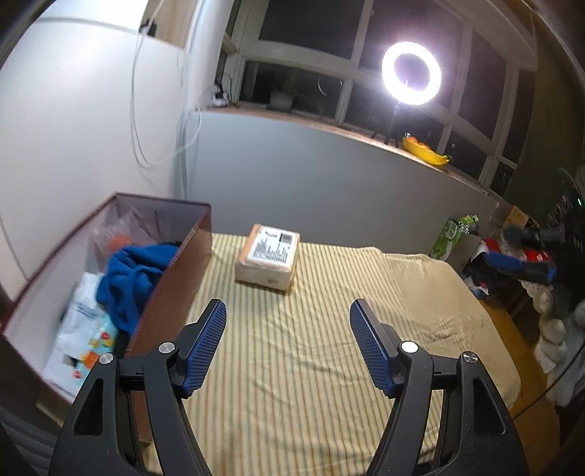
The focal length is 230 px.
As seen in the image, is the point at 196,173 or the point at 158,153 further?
the point at 196,173

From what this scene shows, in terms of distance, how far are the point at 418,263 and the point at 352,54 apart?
134.2cm

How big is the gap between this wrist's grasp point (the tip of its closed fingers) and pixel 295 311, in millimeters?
193

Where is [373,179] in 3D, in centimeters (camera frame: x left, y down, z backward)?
(-30.5, -22.7, -74.9)

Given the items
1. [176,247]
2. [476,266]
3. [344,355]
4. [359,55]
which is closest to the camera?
[344,355]

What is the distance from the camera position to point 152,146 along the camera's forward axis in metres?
0.44

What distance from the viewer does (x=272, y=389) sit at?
8.44 inches

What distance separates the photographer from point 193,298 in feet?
0.96

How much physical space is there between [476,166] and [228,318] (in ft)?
7.74

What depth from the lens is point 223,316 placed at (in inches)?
4.38

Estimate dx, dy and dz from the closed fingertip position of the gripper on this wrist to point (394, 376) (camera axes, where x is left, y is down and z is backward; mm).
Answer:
(-38, 13, 66)

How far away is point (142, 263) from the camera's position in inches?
9.41

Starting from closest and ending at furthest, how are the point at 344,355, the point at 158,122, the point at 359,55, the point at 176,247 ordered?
the point at 344,355
the point at 176,247
the point at 158,122
the point at 359,55

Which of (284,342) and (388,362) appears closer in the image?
(388,362)

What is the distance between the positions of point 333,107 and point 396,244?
0.94m

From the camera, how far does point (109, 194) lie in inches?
12.41

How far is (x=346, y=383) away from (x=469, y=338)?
0.961 feet

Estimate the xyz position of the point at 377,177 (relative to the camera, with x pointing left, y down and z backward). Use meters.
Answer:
(-0.318, -0.236, -0.744)

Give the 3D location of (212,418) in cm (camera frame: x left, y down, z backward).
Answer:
(7.8, 18.1, -17.1)

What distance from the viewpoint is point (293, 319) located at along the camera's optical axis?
0.30 m

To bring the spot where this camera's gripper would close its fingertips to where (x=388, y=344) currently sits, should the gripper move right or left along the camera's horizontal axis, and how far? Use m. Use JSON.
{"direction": "right", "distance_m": 0.040}

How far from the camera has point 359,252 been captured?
464mm

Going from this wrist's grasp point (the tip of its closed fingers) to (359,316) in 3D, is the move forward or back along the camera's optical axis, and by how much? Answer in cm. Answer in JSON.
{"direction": "back", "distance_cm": 2.9}

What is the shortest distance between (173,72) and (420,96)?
0.86 m

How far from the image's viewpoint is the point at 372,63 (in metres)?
1.04

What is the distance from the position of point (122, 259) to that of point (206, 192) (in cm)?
56.2

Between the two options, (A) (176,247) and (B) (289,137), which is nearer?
(A) (176,247)
